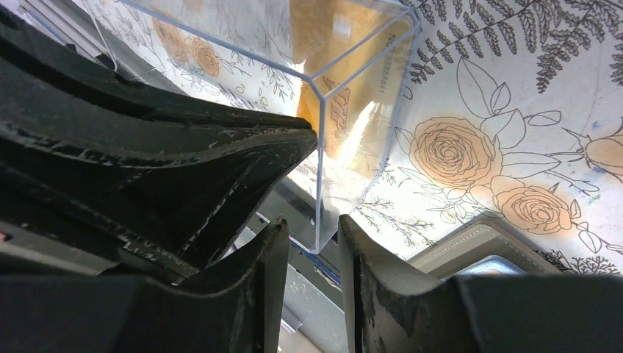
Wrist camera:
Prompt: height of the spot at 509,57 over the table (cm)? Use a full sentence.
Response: Relative to the table, the height of the spot at 509,57 is 0.0 centimeters.

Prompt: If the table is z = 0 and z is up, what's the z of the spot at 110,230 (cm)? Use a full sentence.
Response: Relative to the table, the height of the spot at 110,230 is 11.7 centimeters.

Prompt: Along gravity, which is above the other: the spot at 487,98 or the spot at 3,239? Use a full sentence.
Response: The one that's higher is the spot at 3,239.

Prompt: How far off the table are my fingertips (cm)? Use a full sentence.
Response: The tool tip's height over the table is 5.4 centimeters.

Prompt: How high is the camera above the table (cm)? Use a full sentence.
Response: The lens's height over the table is 11.9 centimeters.

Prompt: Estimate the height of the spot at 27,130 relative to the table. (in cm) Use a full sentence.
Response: The spot at 27,130 is 11.6 centimeters above the table.

